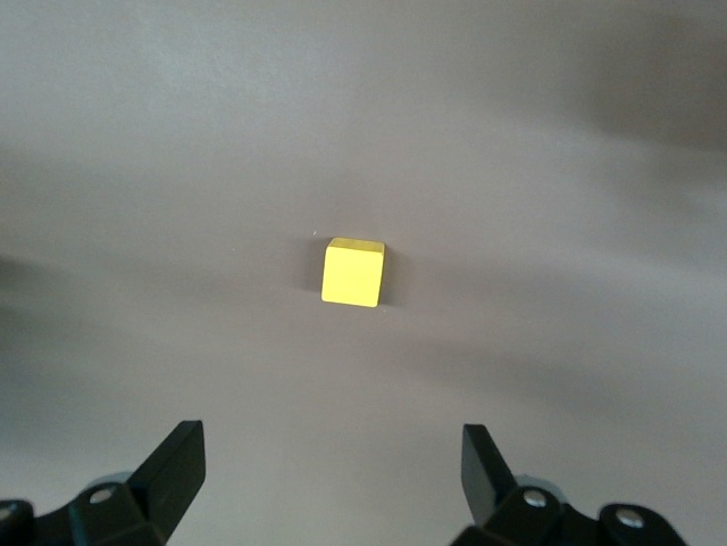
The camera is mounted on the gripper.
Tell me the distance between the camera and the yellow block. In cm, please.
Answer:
Around 38.1cm.
